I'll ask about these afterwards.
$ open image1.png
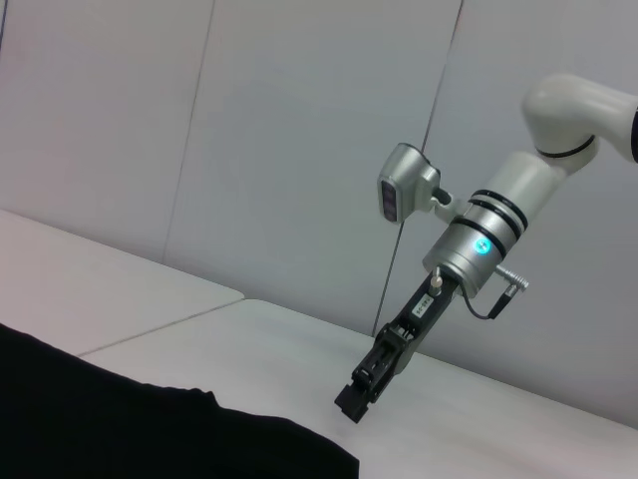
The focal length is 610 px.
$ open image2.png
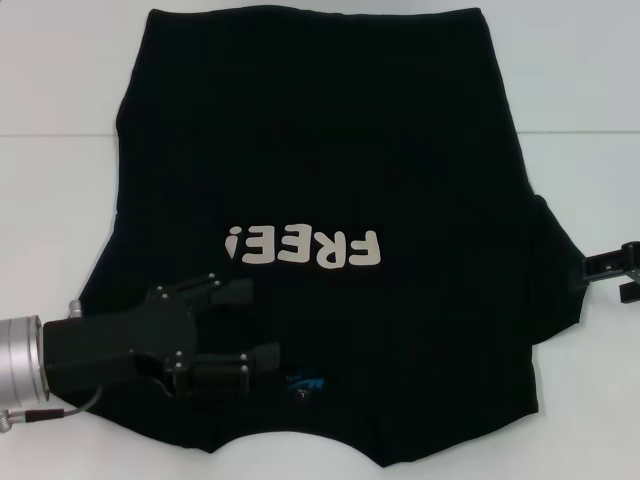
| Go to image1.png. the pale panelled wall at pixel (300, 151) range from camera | 861 mm. |
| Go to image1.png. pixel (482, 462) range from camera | 555 mm. |
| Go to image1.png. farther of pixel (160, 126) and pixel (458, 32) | Pixel (160, 126). |
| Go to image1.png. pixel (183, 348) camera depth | 646 mm. |
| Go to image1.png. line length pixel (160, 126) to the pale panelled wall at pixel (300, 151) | 221 mm. |
